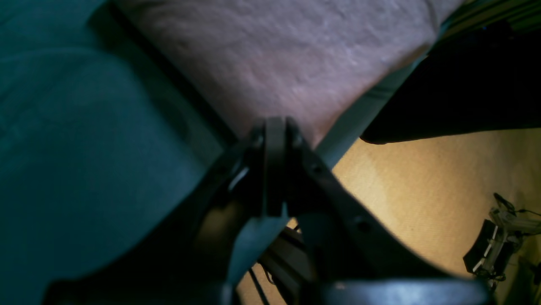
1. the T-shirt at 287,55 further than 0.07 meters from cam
Yes.
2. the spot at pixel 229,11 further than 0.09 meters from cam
Yes.
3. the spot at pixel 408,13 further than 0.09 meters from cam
Yes.
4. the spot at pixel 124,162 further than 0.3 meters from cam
No.
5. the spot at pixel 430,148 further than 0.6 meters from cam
Yes.
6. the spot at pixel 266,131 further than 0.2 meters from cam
No.
